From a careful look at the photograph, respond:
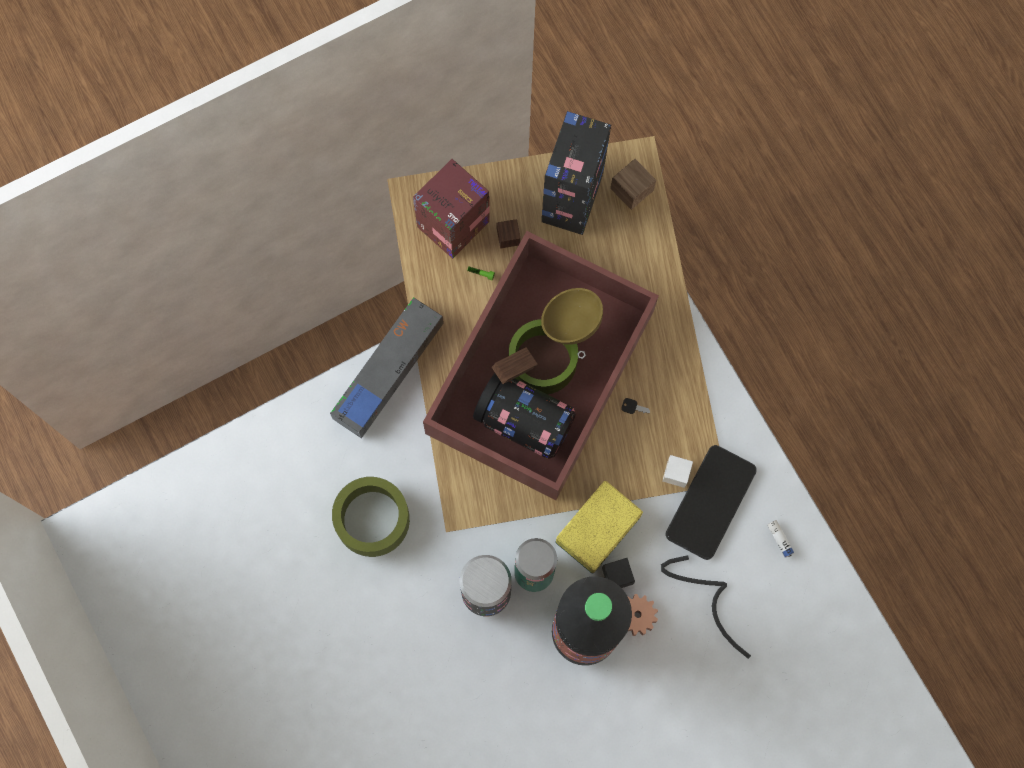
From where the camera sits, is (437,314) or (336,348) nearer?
(437,314)

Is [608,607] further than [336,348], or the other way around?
[336,348]

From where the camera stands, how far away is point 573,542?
212.3 centimetres

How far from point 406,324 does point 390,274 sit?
33.51 inches

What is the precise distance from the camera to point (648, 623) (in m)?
2.118

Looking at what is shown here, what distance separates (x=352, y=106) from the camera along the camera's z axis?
228.3cm

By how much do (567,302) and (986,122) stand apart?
1.395 meters

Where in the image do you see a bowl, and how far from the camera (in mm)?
(572, 316), 2182 mm

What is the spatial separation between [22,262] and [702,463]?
3.159 feet

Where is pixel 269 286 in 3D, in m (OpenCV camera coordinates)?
(-0.415, -0.167, 2.762)

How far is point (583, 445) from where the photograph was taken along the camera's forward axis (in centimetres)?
216.8

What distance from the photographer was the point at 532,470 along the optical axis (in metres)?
2.184

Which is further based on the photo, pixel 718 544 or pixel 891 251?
pixel 891 251

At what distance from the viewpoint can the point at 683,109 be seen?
10.505 feet

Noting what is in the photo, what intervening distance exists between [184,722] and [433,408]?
0.522 metres

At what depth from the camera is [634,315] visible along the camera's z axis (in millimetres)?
2238

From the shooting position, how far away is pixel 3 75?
126.33 inches

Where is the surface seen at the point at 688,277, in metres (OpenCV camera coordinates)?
(0.341, -0.206, 3.117)
